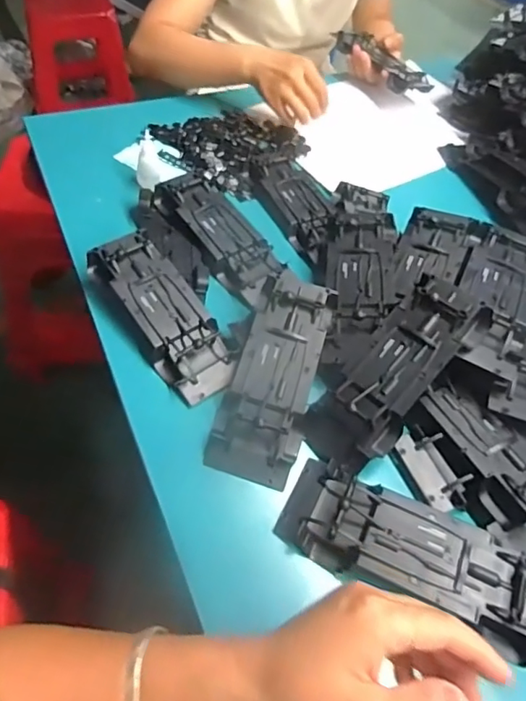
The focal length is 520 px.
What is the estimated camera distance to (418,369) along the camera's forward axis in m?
0.47

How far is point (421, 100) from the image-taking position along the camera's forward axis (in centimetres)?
86.9

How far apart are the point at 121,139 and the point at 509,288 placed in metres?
0.54

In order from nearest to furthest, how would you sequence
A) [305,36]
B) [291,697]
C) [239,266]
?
1. [291,697]
2. [239,266]
3. [305,36]

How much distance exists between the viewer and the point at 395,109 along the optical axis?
2.788 ft

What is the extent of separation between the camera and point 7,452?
4.021ft

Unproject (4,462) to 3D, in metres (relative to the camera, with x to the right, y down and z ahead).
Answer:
(-0.607, 0.260, 1.223)

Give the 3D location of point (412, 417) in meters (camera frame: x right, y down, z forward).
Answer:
(0.136, 0.059, 0.496)

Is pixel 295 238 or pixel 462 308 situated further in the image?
pixel 295 238

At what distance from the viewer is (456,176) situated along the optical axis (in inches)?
30.35

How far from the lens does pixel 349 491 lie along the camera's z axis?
0.44 m

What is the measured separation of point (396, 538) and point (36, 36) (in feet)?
5.90

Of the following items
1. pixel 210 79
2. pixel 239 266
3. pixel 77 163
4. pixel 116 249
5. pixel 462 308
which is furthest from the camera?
pixel 210 79

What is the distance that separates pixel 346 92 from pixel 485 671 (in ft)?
2.68

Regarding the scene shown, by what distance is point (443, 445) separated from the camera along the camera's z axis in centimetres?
48.4

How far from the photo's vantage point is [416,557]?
16.18 inches

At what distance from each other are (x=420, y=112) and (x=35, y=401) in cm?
103.5

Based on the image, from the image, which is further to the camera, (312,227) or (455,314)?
(312,227)

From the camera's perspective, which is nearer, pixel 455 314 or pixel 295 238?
pixel 455 314

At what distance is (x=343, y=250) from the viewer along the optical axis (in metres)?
0.57

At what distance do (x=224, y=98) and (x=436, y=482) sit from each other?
64.5 centimetres

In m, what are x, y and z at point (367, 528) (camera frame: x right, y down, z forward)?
(0.080, 0.136, 0.427)

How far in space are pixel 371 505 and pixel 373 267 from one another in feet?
0.79
